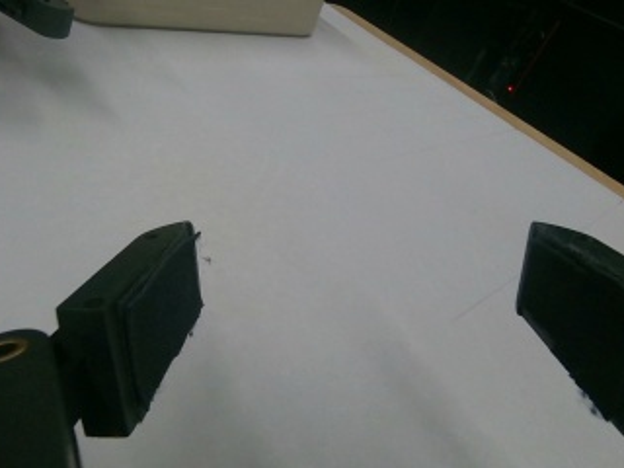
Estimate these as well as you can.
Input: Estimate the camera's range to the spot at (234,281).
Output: ~18.6 cm.
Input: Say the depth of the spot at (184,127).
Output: ~26.4 cm.
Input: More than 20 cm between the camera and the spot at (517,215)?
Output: Yes.
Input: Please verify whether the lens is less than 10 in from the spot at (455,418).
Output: Yes.
